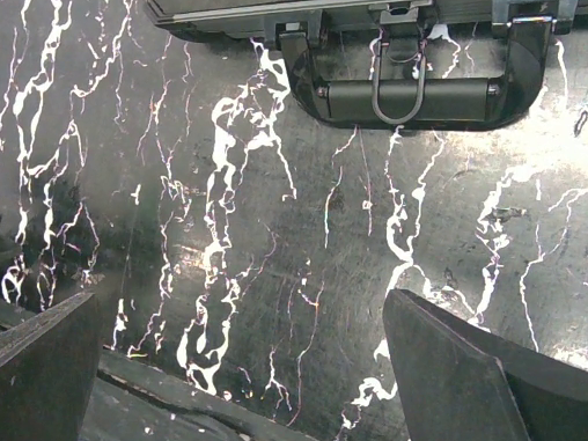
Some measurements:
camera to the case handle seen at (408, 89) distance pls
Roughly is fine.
~29 cm
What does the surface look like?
Black with white marble-like veins
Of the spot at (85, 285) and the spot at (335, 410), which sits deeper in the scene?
the spot at (85, 285)
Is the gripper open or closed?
Open
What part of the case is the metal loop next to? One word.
Handle
